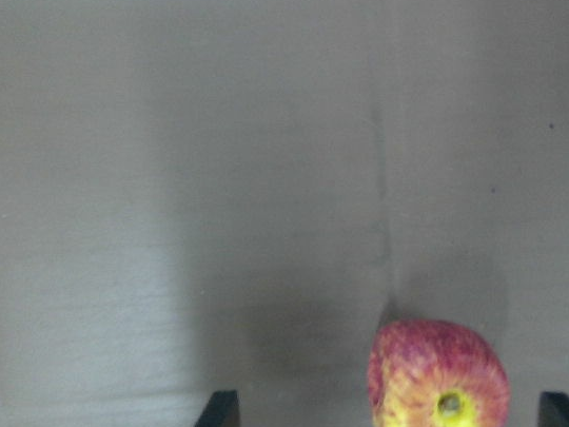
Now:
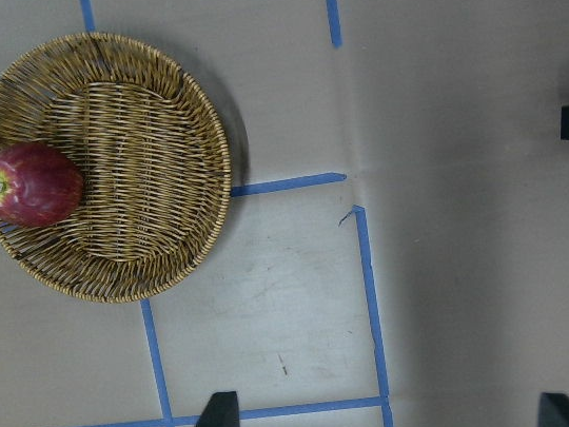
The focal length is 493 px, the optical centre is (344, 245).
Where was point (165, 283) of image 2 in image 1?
out of view
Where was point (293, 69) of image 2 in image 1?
out of view
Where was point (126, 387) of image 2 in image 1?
out of view
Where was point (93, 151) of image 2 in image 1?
out of view
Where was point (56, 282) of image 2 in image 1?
out of view
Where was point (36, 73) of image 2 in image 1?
out of view
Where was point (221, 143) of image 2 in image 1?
out of view
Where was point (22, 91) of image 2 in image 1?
out of view
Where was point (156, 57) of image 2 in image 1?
out of view
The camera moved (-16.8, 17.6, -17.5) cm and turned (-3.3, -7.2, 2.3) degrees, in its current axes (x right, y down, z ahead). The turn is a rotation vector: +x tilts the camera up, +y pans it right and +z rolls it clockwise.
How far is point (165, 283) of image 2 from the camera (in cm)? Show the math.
Same point in image 1: out of view, so can't triangulate
Depth ≈ 48.1 cm
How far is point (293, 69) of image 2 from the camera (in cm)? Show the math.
Same point in image 1: out of view, so can't triangulate
Depth ≈ 46.8 cm
